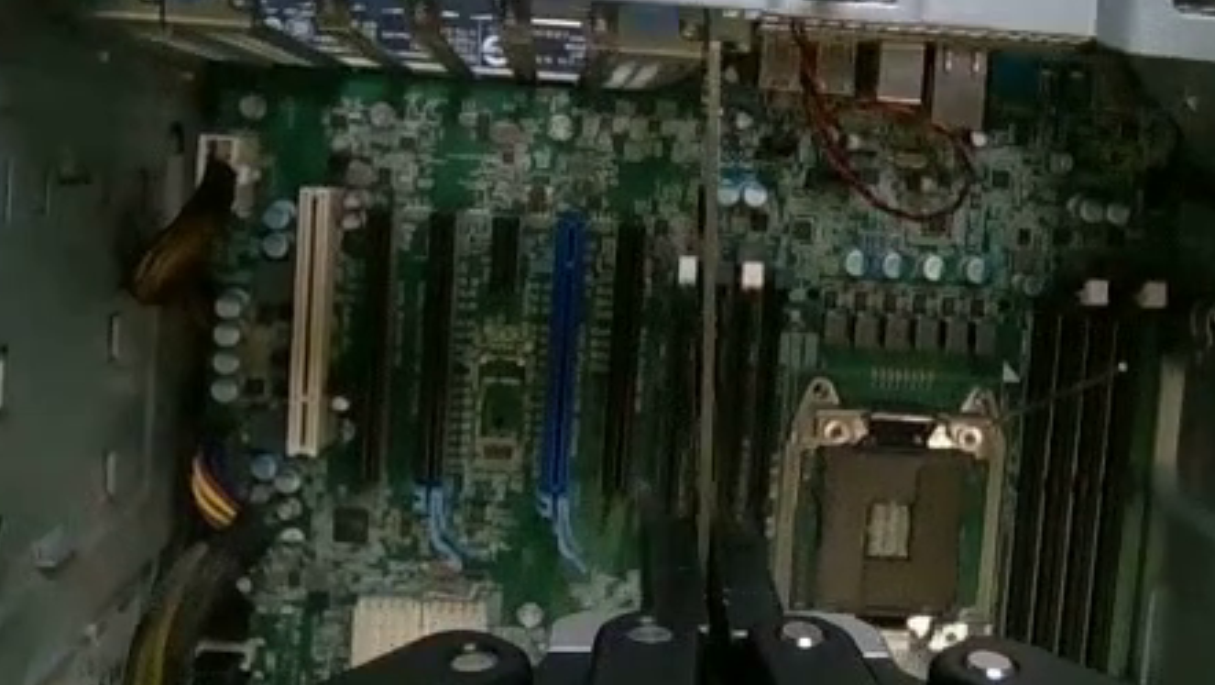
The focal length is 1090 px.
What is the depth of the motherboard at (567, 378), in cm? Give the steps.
Real size ≈ 27.5 cm
Opposite edges: (208, 389), (1029, 366)
Size in pixels = √((1029 - 208)² + (389 - 366)²) = 821 px
Distance = focal length · real size / size in pixels = 1090 · 27.5 / 821 = 36.5 cm
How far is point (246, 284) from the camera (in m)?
0.356
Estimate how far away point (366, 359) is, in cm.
35.8
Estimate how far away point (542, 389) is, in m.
0.364
